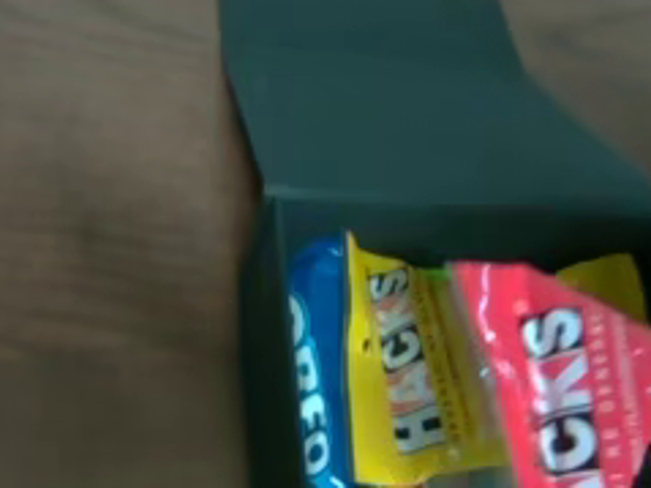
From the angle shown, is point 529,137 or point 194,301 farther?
point 529,137

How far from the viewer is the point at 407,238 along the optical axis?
1.401 feet

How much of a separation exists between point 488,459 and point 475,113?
21.2cm

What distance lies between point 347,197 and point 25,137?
190 mm

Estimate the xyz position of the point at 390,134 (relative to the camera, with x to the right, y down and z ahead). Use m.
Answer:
(0.033, -0.057, 0.466)

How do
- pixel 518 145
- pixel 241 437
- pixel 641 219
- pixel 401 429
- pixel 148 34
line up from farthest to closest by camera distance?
pixel 148 34, pixel 518 145, pixel 641 219, pixel 241 437, pixel 401 429

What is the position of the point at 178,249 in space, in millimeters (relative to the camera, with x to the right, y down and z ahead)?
(-77, 3, 456)

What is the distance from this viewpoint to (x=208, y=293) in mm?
447

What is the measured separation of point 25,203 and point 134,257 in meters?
0.065

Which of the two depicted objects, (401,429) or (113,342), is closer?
(401,429)

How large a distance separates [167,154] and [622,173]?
239 mm

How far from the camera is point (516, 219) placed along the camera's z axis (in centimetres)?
42.6

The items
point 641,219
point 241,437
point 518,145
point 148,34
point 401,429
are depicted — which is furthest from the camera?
point 148,34

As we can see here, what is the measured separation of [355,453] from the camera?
0.371m

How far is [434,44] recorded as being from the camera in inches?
23.02

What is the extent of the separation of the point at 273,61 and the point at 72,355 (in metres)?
0.222

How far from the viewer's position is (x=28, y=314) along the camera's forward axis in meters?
0.415

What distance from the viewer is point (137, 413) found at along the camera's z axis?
0.405 meters

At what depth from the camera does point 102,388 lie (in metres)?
0.407

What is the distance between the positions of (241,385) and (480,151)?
0.564 feet

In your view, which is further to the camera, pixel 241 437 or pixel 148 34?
pixel 148 34

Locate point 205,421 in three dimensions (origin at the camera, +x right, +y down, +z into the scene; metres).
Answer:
(-0.056, 0.081, 0.411)

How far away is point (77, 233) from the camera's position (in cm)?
44.6
